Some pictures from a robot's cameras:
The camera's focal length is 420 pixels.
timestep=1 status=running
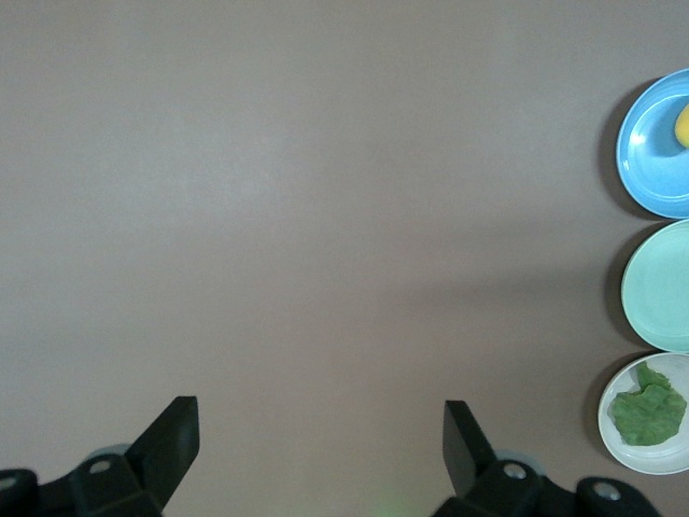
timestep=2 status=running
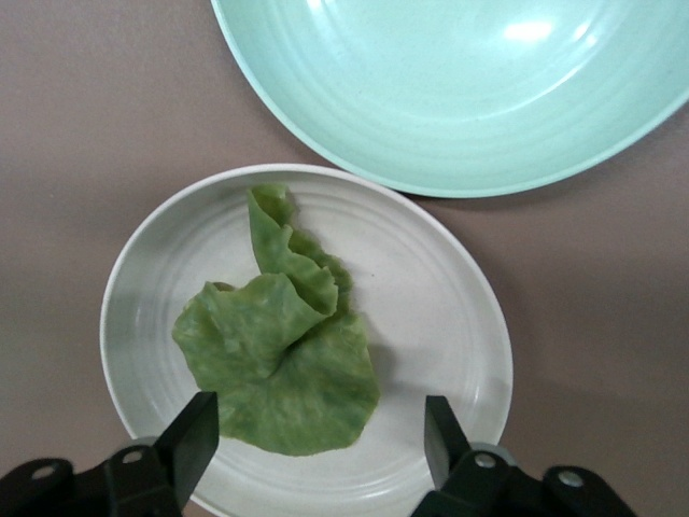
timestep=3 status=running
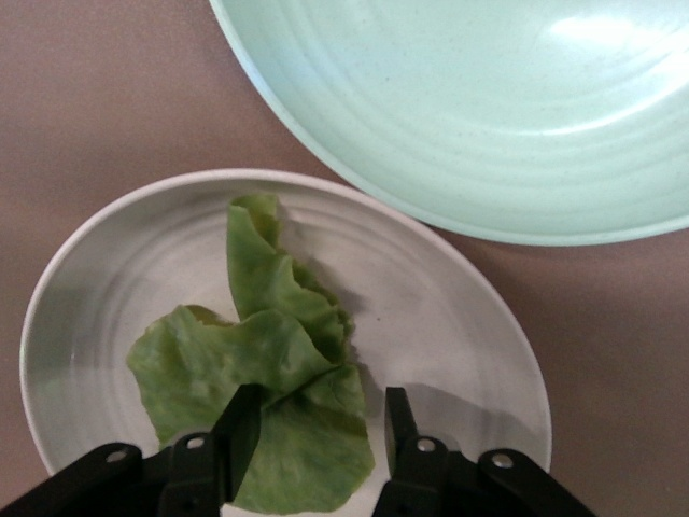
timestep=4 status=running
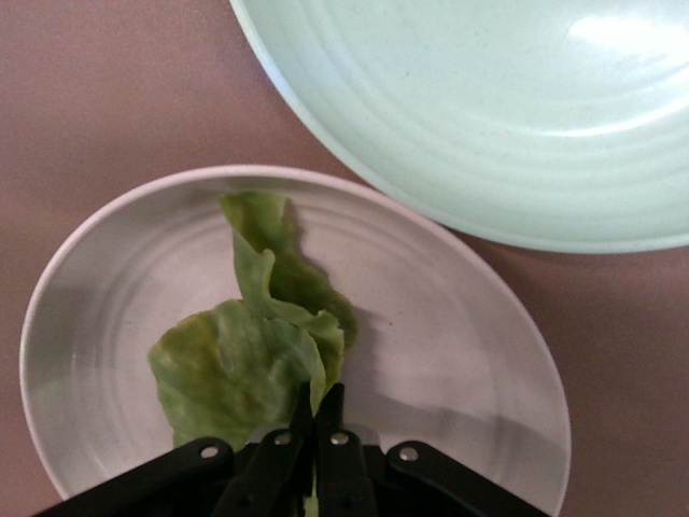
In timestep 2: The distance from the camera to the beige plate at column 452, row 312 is 19.6 cm.
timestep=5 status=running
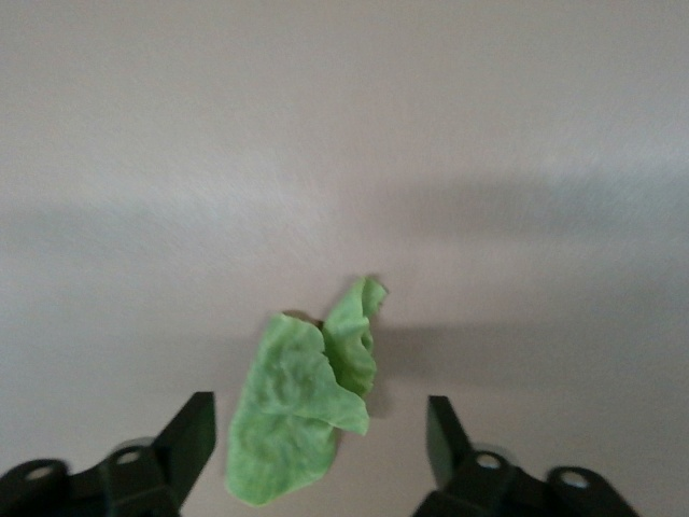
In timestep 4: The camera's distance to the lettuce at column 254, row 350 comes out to 14.7 cm.
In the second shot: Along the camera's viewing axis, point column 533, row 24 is 16.1 cm out.
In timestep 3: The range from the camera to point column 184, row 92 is 14.2 cm.
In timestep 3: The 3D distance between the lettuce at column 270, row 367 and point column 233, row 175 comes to 6.8 cm.
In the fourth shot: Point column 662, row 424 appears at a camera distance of 14.7 cm.
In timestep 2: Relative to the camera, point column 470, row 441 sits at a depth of 19.9 cm.
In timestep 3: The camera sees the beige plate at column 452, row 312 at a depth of 14.6 cm.
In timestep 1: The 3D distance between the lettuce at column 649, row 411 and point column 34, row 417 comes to 96.5 cm.
